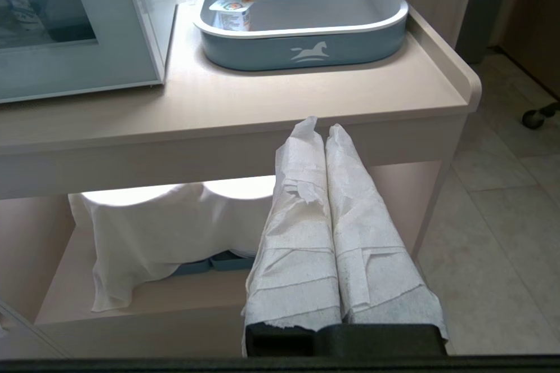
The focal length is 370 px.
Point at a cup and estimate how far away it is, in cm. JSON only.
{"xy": [233, 14], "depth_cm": 57.6}
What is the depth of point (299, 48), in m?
0.544
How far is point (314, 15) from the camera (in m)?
0.716
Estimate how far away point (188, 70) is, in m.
0.572
